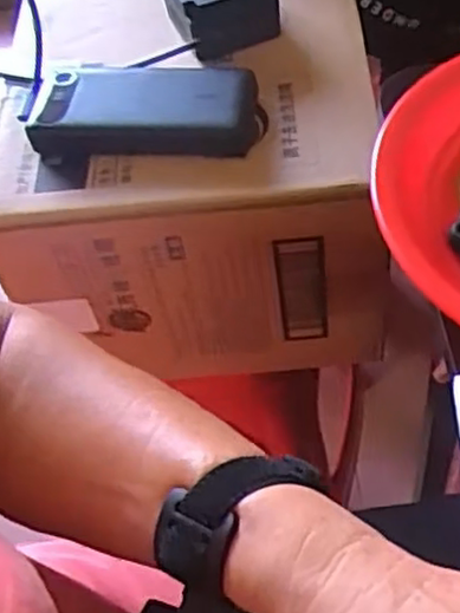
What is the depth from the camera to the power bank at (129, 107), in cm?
57.6
